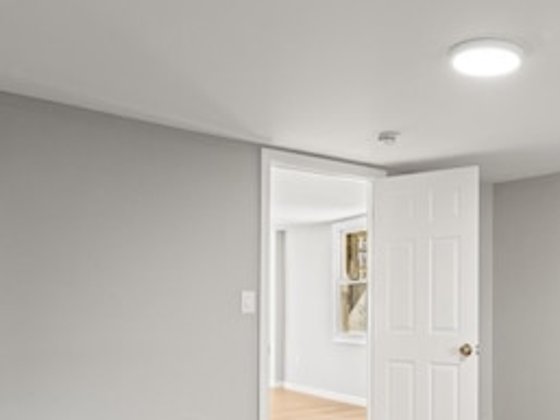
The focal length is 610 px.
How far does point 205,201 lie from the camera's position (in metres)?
3.88

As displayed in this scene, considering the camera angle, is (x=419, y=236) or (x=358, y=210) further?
(x=358, y=210)

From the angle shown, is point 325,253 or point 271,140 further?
point 325,253

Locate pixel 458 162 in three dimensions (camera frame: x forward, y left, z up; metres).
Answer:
(4.31, -1.29, 0.35)

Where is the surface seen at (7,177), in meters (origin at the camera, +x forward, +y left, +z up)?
(3.42, 1.24, 0.12)

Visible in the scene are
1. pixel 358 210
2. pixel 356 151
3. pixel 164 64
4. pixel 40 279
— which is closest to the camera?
pixel 164 64

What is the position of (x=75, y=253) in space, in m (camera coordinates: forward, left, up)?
(3.51, 1.00, -0.25)

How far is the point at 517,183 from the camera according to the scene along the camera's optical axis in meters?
4.74

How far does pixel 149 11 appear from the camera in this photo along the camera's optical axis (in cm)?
240

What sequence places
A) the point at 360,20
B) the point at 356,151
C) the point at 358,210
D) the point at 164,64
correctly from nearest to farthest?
the point at 360,20 < the point at 164,64 < the point at 356,151 < the point at 358,210

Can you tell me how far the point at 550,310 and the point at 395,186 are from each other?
1.53 metres

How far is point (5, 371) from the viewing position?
3.28m

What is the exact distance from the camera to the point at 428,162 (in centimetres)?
438

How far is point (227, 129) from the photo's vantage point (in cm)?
379

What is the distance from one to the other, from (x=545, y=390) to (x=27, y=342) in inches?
134

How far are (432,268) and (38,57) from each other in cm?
248

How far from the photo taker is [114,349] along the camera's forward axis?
353cm

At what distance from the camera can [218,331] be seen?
3813 mm

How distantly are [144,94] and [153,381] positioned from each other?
5.03ft

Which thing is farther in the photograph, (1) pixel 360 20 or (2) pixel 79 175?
(2) pixel 79 175

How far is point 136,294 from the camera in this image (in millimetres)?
3622

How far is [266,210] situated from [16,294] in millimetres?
1427

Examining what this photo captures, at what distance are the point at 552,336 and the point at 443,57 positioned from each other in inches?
108
